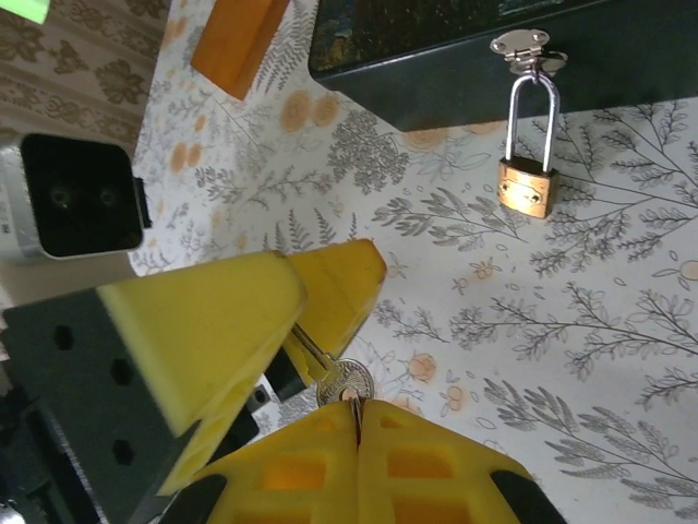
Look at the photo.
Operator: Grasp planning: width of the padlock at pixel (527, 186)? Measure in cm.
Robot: 2.4 cm
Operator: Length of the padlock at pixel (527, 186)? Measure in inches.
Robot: 2.8 in
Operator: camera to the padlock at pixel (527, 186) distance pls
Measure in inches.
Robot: 8.4 in
